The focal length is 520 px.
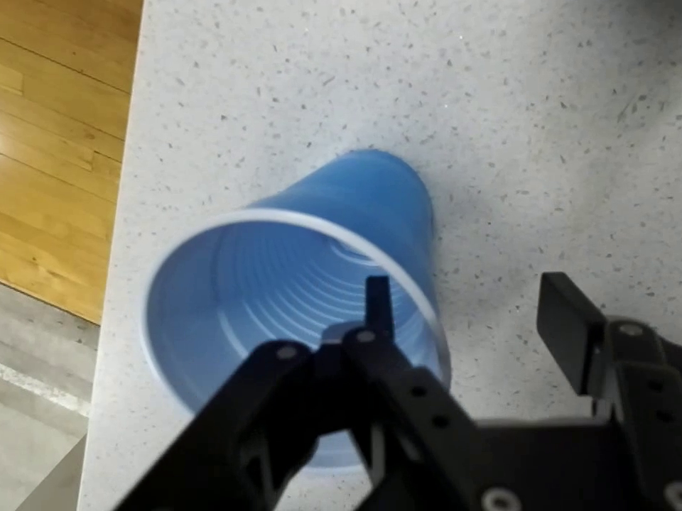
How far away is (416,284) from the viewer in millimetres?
127

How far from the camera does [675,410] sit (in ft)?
0.274

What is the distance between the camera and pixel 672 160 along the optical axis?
207 mm

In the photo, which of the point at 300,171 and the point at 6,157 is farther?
the point at 6,157

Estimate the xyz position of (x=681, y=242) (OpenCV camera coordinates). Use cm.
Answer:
(15.0, -0.6, 22.0)

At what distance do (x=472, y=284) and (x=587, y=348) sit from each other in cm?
12.9

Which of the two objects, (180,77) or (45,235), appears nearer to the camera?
(180,77)

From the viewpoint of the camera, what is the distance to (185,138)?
260mm

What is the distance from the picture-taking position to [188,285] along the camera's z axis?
16.7 cm

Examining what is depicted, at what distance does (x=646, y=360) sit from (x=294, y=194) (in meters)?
0.099

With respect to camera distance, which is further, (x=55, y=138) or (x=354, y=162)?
(x=55, y=138)

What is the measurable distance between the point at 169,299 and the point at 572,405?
21.8 cm

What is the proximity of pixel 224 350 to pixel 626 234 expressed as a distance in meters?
0.178

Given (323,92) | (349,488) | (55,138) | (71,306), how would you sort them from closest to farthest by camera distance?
(323,92)
(349,488)
(55,138)
(71,306)

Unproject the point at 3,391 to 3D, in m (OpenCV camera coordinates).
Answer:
(-1.127, 0.455, 1.814)

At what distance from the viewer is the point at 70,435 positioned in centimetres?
183.2

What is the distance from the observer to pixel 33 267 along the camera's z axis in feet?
5.078

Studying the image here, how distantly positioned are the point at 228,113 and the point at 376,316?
0.153m

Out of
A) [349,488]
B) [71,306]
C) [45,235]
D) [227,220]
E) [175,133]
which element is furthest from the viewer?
[71,306]

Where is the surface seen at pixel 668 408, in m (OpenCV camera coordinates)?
(0.055, 0.026, 0.084)

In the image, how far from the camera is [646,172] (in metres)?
0.212

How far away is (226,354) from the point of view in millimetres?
188

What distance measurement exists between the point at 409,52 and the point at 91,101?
124.4cm
